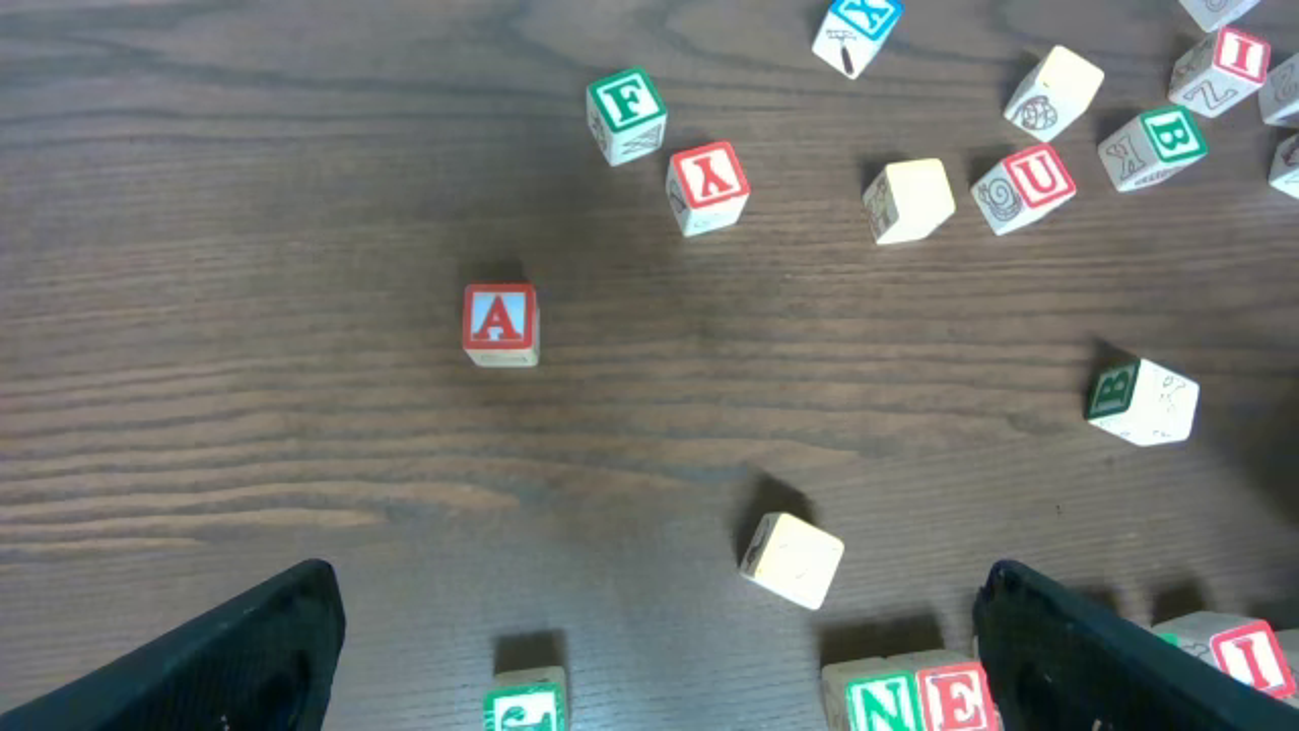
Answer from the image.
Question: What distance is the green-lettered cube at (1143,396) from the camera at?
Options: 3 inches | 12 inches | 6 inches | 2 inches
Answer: 12 inches

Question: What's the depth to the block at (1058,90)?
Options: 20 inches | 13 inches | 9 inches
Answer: 13 inches

